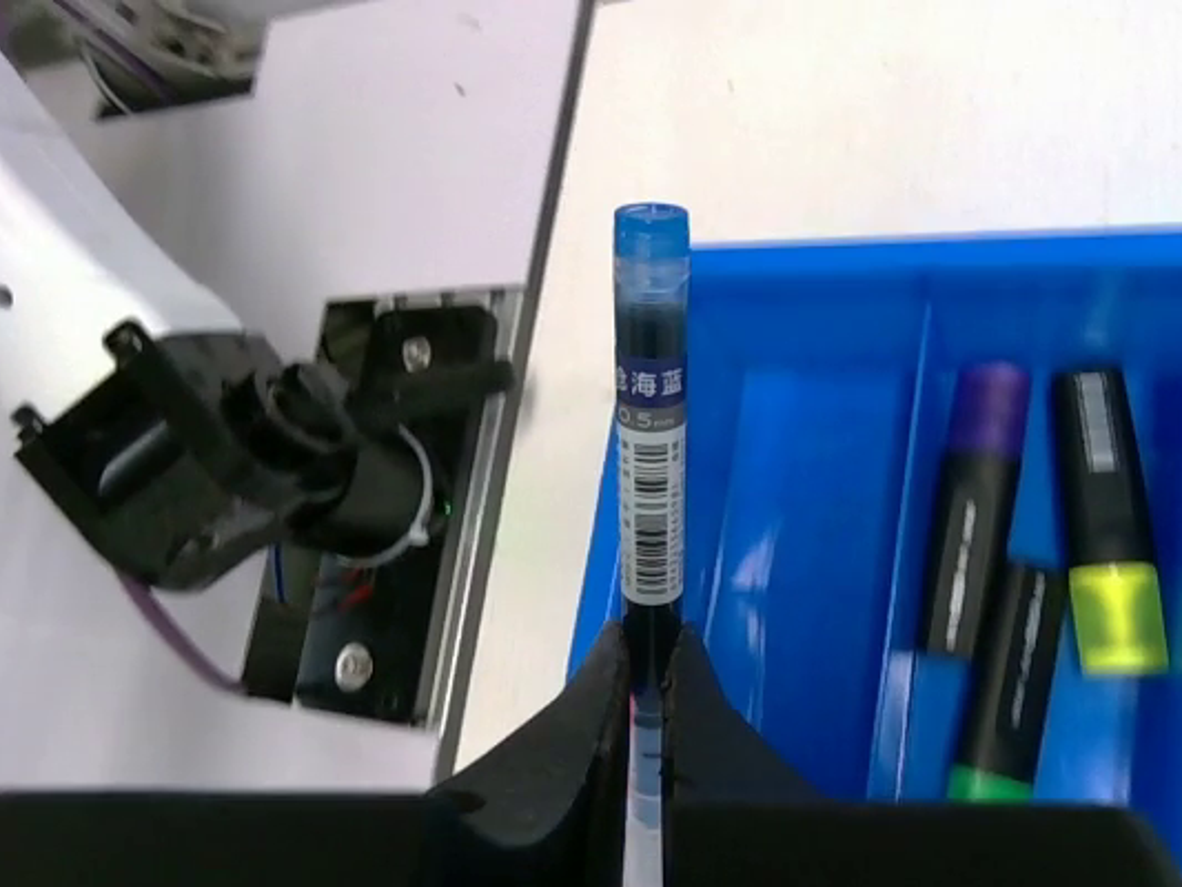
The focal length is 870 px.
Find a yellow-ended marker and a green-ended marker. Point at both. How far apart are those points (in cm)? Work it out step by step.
Yellow-ended marker: at (1107, 555), depth ≈ 27.9 cm
Green-ended marker: at (1007, 688), depth ≈ 28.0 cm
Offset across the image ≈ 5.4 cm
Depth offset = 28.0 - 27.9 = 0.1 cm
Distance = sqrt(offset across the image^2 + depth offset^2) = sqrt(5.4^2 + 0.1^2) = 5.4 cm
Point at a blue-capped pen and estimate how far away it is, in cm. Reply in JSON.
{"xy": [650, 422], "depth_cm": 11.5}
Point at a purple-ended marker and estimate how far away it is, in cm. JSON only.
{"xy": [974, 511], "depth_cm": 29.7}
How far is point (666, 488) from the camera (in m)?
0.121
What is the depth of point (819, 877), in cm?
3.2
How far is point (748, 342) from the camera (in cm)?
33.1
